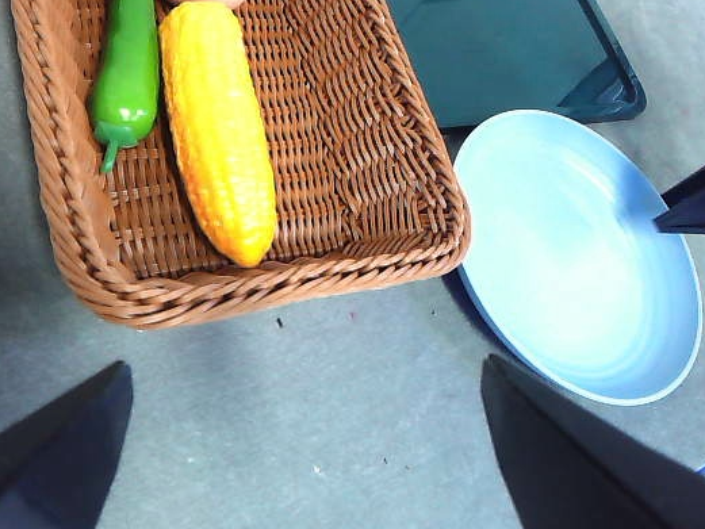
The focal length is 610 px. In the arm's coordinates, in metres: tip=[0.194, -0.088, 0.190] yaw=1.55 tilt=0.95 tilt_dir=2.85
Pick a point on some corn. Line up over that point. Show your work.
Corn: pixel (219, 131)
Going straight down, the gripper lands at: (167, 494)
Gap right in the picture ≈ -0.004 m
Gap up in the picture ≈ 0.146 m
Picture right, in the arm's axes = (cos(yaw), sin(yaw)) = (cos(1.55), sin(1.55)) = (0.021, 1.000)
Picture up, in the arm's axes = (-sin(yaw), cos(yaw)) = (-1.000, 0.021)
Move = gap right × picture right + gap up × picture up = -0.004 × (0.021, 1.000) + 0.146 × (-1.000, 0.021) = (-0.146, -0.001) m
Goal = tip + move = (0.194, -0.088) + (-0.146, -0.001) = (0.048, -0.089) m
Length of the move = √((-0.146)² + (-0.001)²) = 0.146 m
Lined up already (within 0.02 m)? 0.146 ≥ 0.02, so no
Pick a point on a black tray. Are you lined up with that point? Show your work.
Black tray: pixel (490, 30)
Going straight down, the gripper lands at: (167, 494)
Gap right in the picture ≈ 0.212 m
Gap up in the picture ≈ 0.348 m
Picture right, in the arm's axes = (cos(yaw), sin(yaw)) = (cos(1.55), sin(1.55)) = (0.021, 1.000)
Picture up, in the arm's axes = (-sin(yaw), cos(yaw)) = (-1.000, 0.021)
Move = gap right × picture right + gap up × picture up = 0.212 × (0.021, 1.000) + 0.348 × (-1.000, 0.021) = (-0.344, 0.219) m
Goal = tip + move = (0.194, -0.088) + (-0.344, 0.219) = (-0.150, 0.131) m
Length of the move = √((-0.344)² + 0.219²) = 0.408 m
Lined up (within 0.02 m)? 0.408 ≥ 0.02, so no
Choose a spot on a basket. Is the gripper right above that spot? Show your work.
Basket: pixel (407, 172)
Going straight down, the gripper lands at: (167, 494)
Gap right in the picture ≈ 0.101 m
Gap up in the picture ≈ 0.156 m
Picture right, in the arm's axes = (cos(yaw), sin(yaw)) = (cos(1.55), sin(1.55)) = (0.021, 1.000)
Picture up, in the arm's axes = (-sin(yaw), cos(yaw)) = (-1.000, 0.021)
Move = gap right × picture right + gap up × picture up = 0.101 × (0.021, 1.000) + 0.156 × (-1.000, 0.021) = (-0.154, 0.104) m
Goal = tip + move = (0.194, -0.088) + (-0.154, 0.104) = (0.040, 0.016) m
Length of the move = √((-0.154)² + 0.104²) = 0.186 m
Lined up (within 0.02 m)? 0.186 ≥ 0.02, so no
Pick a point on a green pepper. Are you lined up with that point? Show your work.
Green pepper: pixel (126, 49)
Going straight down, the gripper lands at: (167, 494)
Gap right in the picture ≈ -0.051 m
Gap up in the picture ≈ 0.187 m
Picture right, in the arm's axes = (cos(yaw), sin(yaw)) = (cos(1.55), sin(1.55)) = (0.021, 1.000)
Picture up, in the arm's axes = (-sin(yaw), cos(yaw)) = (-1.000, 0.021)
Move = gap right × picture right + gap up × picture up = -0.051 × (0.021, 1.000) + 0.187 × (-1.000, 0.021) = (-0.188, -0.047) m
Goal = tip + move = (0.194, -0.088) + (-0.188, -0.047) = (0.006, -0.135) m
Length of the move = √((-0.188)² + (-0.047)²) = 0.194 m
Lined up (within 0.02 m)? 0.194 ≥ 0.02, so no
